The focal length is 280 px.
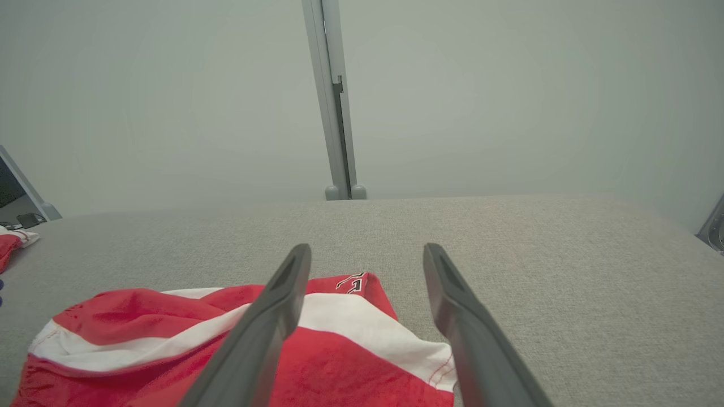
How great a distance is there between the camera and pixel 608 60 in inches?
21.13

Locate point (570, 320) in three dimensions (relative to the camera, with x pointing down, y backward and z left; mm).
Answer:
(75, -219, -167)

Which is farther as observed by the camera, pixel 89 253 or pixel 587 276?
pixel 89 253

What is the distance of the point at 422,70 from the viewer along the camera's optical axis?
1.927ft

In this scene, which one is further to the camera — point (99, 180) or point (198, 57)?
point (99, 180)

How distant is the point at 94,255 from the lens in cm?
35.6

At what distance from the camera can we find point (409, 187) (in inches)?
29.42

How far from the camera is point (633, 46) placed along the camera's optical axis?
0.52m

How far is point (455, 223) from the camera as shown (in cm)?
34.9

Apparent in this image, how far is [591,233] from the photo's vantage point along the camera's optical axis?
0.31 m

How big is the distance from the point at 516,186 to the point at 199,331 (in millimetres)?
755

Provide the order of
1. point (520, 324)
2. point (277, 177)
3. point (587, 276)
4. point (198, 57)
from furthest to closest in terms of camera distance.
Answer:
1. point (277, 177)
2. point (198, 57)
3. point (587, 276)
4. point (520, 324)

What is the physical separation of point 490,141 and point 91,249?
76.9 cm

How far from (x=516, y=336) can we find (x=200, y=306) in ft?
0.78

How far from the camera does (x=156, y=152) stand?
2.459 ft

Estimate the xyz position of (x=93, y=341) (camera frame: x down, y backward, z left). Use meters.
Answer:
(0.074, -0.173, 0.172)

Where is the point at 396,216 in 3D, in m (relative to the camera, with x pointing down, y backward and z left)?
(-0.014, -0.376, -0.047)

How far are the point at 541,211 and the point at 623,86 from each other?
0.46 meters

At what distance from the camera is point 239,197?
31.81 inches

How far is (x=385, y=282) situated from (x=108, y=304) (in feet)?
0.70

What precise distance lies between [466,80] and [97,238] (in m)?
0.72

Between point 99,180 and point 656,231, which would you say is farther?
point 99,180

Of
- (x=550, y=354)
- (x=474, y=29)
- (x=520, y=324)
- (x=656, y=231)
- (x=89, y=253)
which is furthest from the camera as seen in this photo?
(x=474, y=29)
